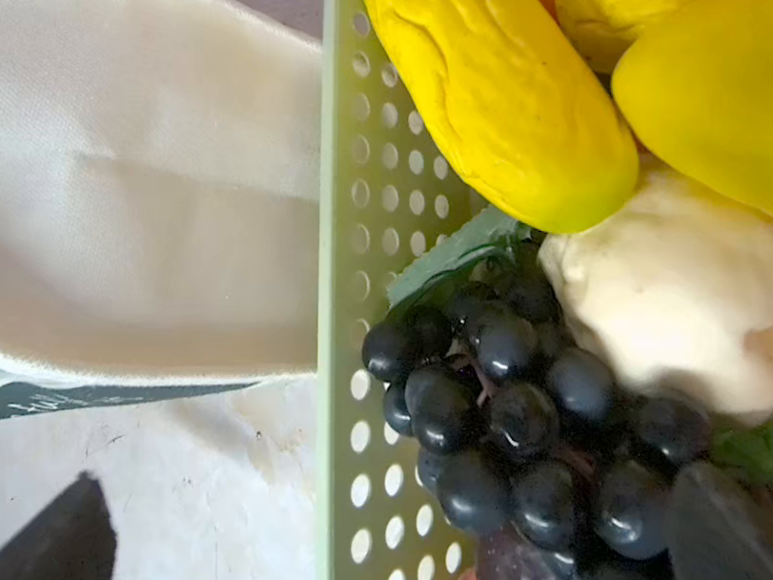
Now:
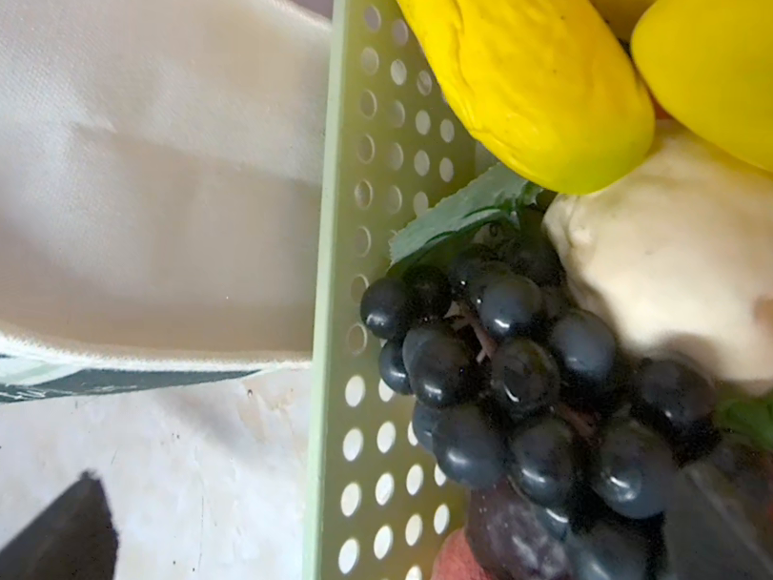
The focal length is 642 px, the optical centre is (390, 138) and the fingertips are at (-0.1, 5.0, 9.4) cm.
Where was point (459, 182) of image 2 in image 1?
[454, 222]
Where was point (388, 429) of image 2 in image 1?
[395, 472]
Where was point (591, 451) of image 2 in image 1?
[592, 493]
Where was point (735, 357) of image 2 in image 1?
[728, 390]
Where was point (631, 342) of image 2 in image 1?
[627, 380]
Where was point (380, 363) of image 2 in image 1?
[384, 407]
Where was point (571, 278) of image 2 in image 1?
[566, 314]
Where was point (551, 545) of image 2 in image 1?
out of view
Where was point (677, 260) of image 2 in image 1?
[666, 297]
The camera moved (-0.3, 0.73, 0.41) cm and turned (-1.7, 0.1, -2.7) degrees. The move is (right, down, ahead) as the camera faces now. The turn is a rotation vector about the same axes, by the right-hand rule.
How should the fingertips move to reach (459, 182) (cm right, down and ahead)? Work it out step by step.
Match in image 1: (454, 222)
Lens distortion: small, but non-square pixels can throw off triangulation
Depth by eye ≈ 26.0 cm
Right of the camera = (x − centre x) × depth ÷ focal length = (459 − 390) × 26.0 ÷ 642 = 2.8 cm
Down from the camera = (y − centre y) × depth ÷ focal length = (182 − 138) × 26.0 ÷ 642 = 1.8 cm
From the fingertips = (right, down, depth) − fingertips = (2.8, 1.8, 26.0) − (-0.1, 5.0, 9.4) = (2.9, -3.2, 16.6) cm
Between the fingers? no
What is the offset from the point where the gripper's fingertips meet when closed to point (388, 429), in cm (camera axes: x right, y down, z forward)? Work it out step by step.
Match in image 1: (395, 472)
Lens distortion: small, but non-square pixels can throw off triangulation
Depth by eye ≈ 21.6 cm
Right of the camera ≈ -0.1 cm
Down from the camera ≈ 9.2 cm
From the fingertips = (right, down, depth) − fingertips = (-0.1, 9.2, 21.6) − (-0.1, 5.0, 9.4) = (0.0, 4.2, 12.2) cm
Between the fingers? no
